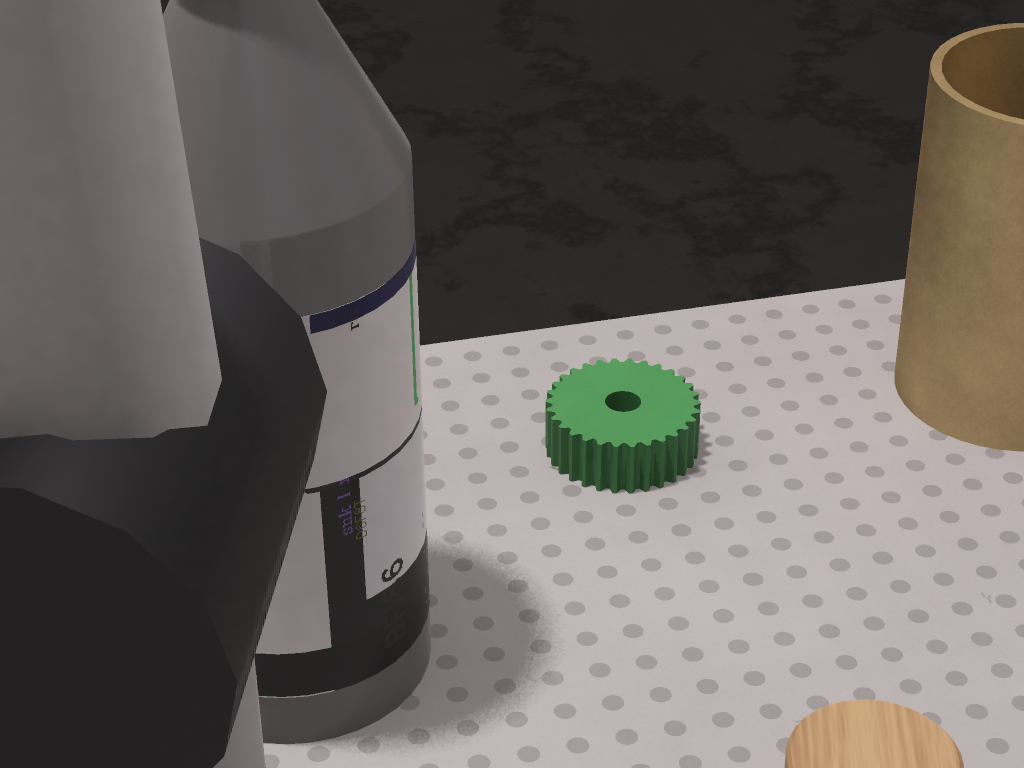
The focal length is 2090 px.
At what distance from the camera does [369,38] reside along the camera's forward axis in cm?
264.3

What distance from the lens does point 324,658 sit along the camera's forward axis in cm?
48.5

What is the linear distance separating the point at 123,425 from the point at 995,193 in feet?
1.084

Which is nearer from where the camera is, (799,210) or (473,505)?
(473,505)

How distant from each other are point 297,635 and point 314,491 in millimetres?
41

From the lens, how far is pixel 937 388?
59.5cm

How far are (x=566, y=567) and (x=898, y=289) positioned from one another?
0.176 meters

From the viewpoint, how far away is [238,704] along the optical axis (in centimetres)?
29.5

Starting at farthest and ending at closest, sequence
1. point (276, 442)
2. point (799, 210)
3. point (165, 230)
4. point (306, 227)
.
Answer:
point (799, 210) > point (306, 227) > point (276, 442) > point (165, 230)

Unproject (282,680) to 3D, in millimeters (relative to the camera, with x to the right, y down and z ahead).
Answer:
(-54, 69, 487)

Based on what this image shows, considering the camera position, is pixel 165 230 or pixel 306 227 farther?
pixel 306 227

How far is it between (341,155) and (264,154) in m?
0.017

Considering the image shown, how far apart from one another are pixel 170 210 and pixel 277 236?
145 millimetres

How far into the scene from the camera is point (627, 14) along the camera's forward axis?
8.847 ft

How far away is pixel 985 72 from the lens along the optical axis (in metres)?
0.592

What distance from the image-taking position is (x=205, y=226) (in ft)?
1.377

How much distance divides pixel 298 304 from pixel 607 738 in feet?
0.458

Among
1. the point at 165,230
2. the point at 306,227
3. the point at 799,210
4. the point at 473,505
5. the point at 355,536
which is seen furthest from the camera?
the point at 799,210

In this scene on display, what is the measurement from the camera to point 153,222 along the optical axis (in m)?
0.273

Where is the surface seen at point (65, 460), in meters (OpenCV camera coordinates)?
(-0.059, 0.010, 0.274)

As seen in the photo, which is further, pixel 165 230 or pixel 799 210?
pixel 799 210

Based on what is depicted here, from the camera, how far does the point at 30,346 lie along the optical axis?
268 millimetres

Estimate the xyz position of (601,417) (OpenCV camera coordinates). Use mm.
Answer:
(25, 9, 581)
